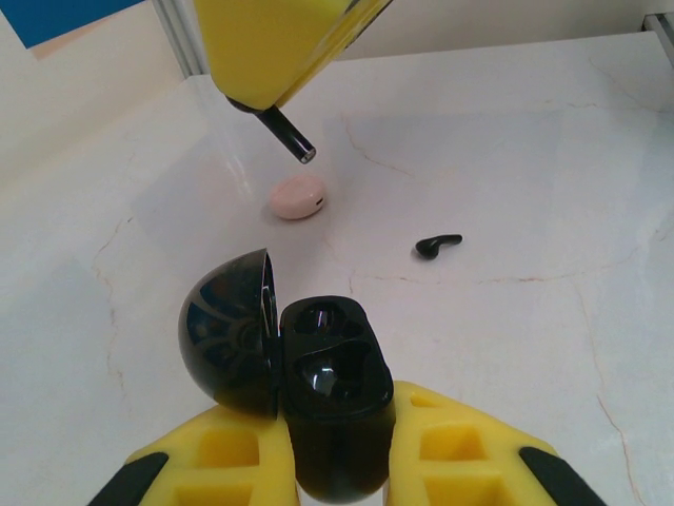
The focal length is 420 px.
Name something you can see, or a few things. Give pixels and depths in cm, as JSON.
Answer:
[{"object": "marbled table", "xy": [549, 158], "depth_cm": 33.7}, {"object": "matte pink puck", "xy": [296, 198], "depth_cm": 33.7}, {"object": "glossy black charging case", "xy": [335, 407], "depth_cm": 6.9}]

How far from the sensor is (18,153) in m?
0.539

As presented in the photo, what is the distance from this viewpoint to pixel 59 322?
0.309 meters

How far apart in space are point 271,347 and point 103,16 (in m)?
0.758

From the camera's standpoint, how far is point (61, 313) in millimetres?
316

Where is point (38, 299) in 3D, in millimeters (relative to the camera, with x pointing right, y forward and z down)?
(-246, 337, 40)

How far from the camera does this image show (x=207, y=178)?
0.436 m

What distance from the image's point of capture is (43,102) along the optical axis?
0.563m

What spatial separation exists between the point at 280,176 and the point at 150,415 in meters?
0.246

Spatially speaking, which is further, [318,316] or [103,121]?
[103,121]

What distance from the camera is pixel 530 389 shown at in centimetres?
20.0

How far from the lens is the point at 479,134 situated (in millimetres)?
389

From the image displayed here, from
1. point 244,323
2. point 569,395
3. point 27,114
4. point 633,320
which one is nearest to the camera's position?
point 244,323

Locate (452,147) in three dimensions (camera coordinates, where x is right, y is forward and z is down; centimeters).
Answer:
(10.6, 38.2, -9.6)

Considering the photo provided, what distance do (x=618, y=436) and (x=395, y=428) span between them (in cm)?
16.3

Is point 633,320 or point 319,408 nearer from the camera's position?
point 319,408

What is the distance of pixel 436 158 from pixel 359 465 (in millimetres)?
335

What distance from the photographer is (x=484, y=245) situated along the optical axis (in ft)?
0.915
